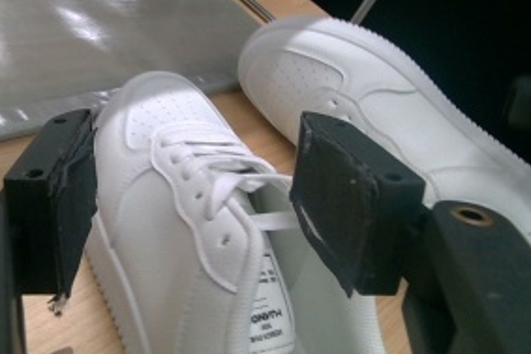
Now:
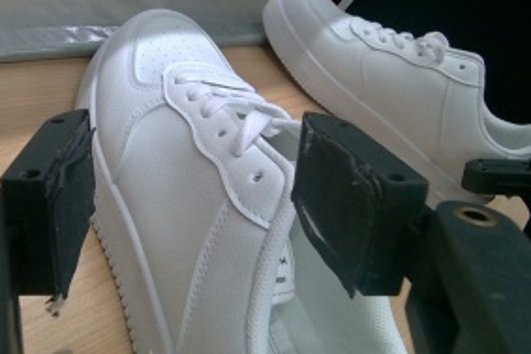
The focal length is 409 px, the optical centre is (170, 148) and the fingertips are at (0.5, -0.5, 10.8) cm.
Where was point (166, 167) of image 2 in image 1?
[152, 231]
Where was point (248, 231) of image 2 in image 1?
[218, 295]
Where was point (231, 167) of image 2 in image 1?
[204, 231]
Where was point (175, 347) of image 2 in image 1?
out of view
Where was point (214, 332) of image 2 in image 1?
out of view
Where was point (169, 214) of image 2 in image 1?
[157, 278]
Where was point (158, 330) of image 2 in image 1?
out of view
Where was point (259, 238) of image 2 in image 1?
[228, 302]
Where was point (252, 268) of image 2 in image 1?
[223, 332]
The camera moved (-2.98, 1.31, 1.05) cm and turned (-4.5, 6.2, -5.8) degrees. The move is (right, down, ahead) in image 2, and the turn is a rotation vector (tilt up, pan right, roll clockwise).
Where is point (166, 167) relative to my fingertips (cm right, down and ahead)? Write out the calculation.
In image 1: (152, 231)
Lens distortion: small
With the camera's turn undone = (152, 231) rotated by (4.5, -6.2, 5.8) degrees = (101, 194)
Parallax in x = 101 - 166 = -65 px
Pixels from centre = 101 - 170 = -69 px
Depth = (focal length · move right - pixels from centre · move ahead) / parallax = (409 · (-2.98) - (-69) · 1.05) / (-65) = (-1218.82 - (-72.45)) / (-65) = -1146.37 / (-65) = 17.6 cm
Right of the camera = (x - centre x) · depth / focal length = (166 - 170) · 17.6 / 409 = -0.2 cm
Down from the camera = (y - centre y) · depth / focal length = (167 - 148) · 17.6 / 409 = 0.8 cm
Offset = (right, down, depth) - fingertips = (-0.2, 0.8, 17.6) - (0.5, -0.5, 10.8) = (-0.7, 1.3, 6.8) cm
If I closed now, would that point be between the fingertips? no
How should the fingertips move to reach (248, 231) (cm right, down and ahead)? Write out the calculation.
In image 1: (218, 295)
Lens distortion: small
With the camera's turn undone = (218, 295) rotated by (4.5, -6.2, 5.8) degrees = (160, 261)
Parallax in x = 160 - 248 = -88 px
Pixels from centre = 160 - 170 = -10 px
Depth = (focal length · move right - pixels from centre · move ahead) / parallax = (409 · (-2.98) - (-10) · 1.05) / (-88) = (-1218.82 - (-10.5)) / (-88) = -1208.32 / (-88) = 13.7 cm
Right of the camera = (x - centre x) · depth / focal length = (248 - 170) · 13.7 / 409 = 2.6 cm
Down from the camera = (y - centre y) · depth / focal length = (231 - 148) · 13.7 / 409 = 2.8 cm
Offset = (right, down, depth) - fingertips = (2.6, 2.8, 13.7) - (0.5, -0.5, 10.8) = (2.1, 3.3, 2.9) cm
If I closed now, would that point be between the fingertips? no
